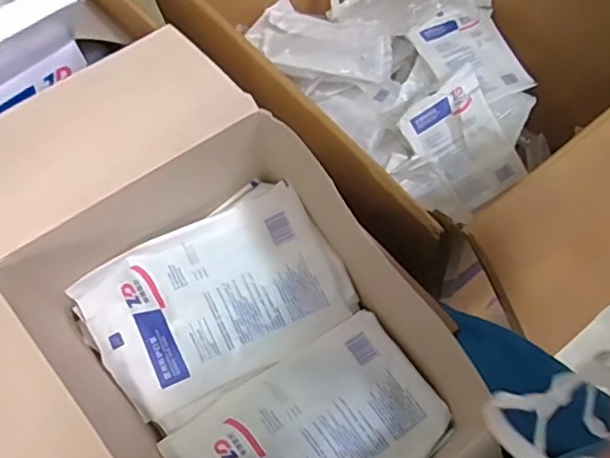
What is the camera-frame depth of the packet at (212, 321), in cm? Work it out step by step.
Opposite edges: (105, 368), (319, 231)
True size parallel to the image plane ≈ 19.9 cm
Size in the image = sqrt((319 - 105)^2 + (368 - 231)^2) = 254 px
Focal length ≈ 600 px
Depth = focal length * true size / size in the image = 600 * 19.9 / 254 = 47.0 cm
